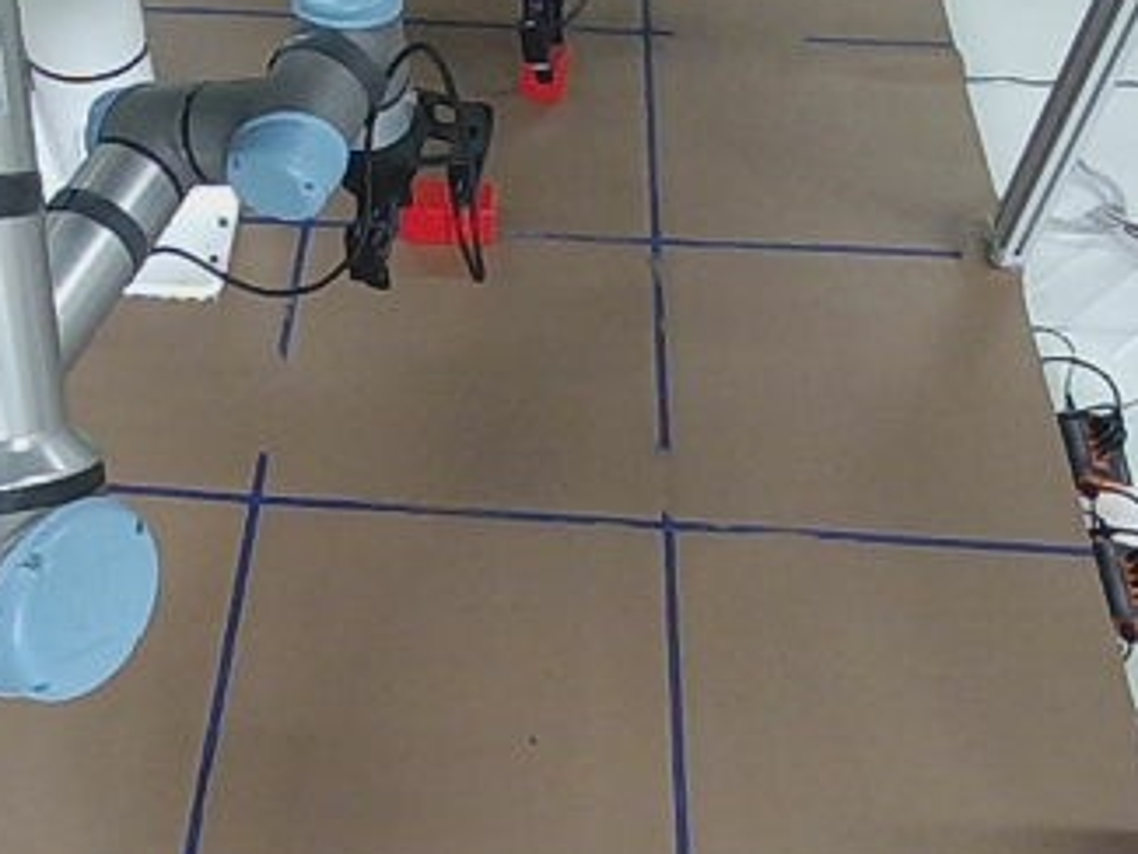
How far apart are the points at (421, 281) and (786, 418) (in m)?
0.42
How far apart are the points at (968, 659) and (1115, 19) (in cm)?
60.7
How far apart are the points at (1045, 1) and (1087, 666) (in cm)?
123.5
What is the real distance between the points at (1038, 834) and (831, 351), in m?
0.54
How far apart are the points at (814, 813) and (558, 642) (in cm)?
26.0
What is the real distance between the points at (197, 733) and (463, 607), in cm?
26.4
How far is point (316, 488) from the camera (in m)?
1.26
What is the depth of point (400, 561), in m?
1.22
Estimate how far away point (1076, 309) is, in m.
1.55
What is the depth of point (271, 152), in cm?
87.3
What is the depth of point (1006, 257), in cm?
142.1
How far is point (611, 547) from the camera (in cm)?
122.6
